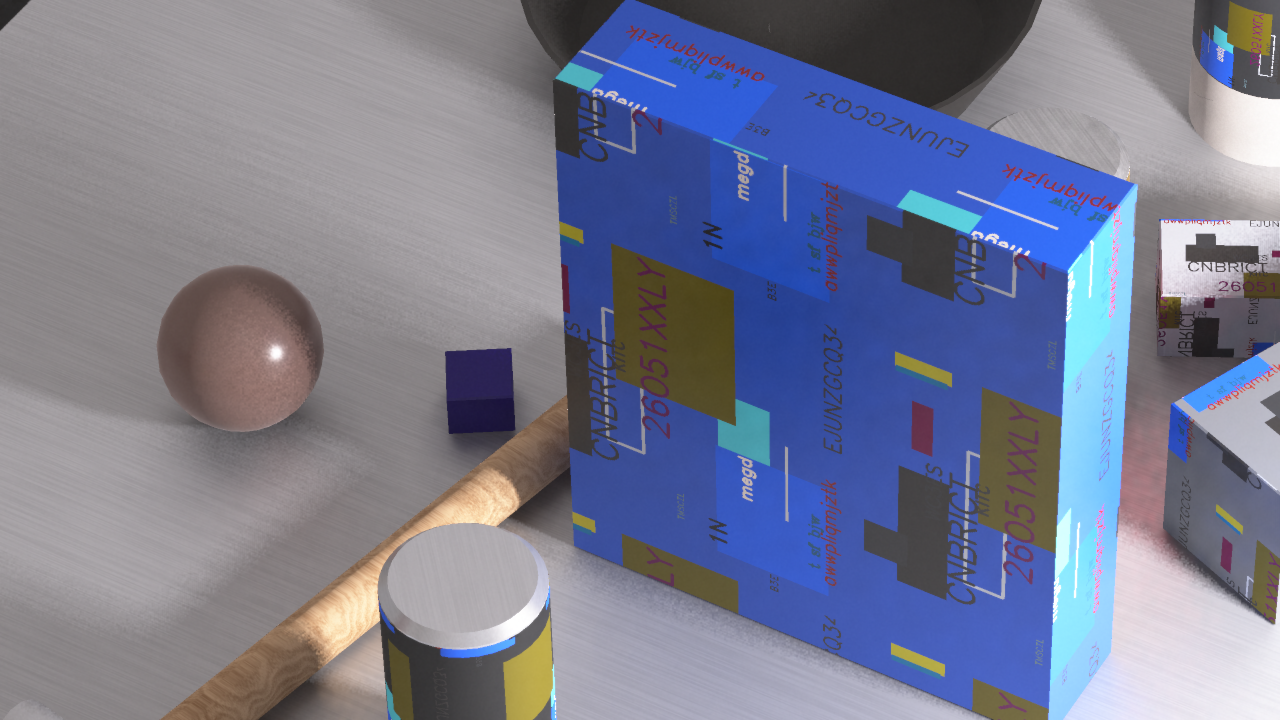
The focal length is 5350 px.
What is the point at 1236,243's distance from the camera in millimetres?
2298

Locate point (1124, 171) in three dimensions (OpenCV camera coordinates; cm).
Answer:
(20.0, -7.8, 221.1)

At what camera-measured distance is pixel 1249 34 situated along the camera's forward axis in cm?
233.9

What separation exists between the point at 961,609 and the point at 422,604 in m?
0.225

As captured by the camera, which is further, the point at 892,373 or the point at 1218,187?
the point at 1218,187

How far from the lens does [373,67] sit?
8.038 ft

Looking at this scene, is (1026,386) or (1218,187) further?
(1218,187)

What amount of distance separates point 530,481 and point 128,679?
0.618ft

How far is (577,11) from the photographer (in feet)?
8.081

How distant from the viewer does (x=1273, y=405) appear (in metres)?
2.174

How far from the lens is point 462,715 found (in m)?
2.057

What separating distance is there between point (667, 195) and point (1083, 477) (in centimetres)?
19.4

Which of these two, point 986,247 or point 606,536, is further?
point 606,536

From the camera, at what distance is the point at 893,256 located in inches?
79.11

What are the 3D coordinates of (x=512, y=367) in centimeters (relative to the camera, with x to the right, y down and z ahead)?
(-5.5, 0.3, 229.1)

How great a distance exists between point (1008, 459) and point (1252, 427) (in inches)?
6.26

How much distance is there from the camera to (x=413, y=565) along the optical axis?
2.056 meters
